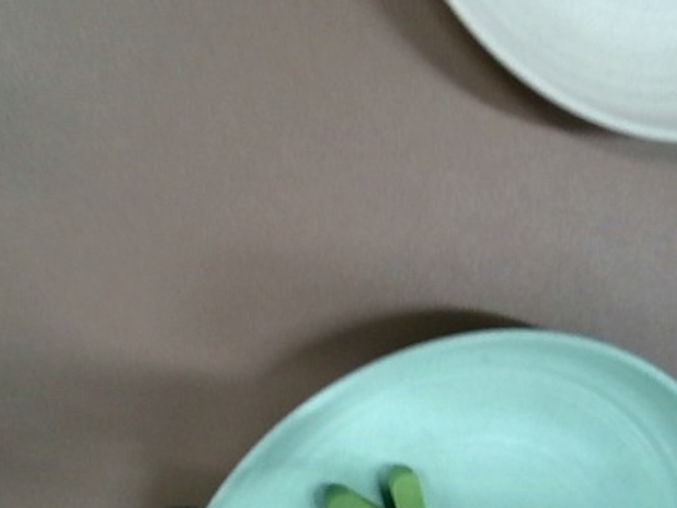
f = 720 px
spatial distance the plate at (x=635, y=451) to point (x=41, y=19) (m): 0.220
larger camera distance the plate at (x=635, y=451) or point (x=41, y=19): plate at (x=635, y=451)
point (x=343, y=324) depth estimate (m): 0.219
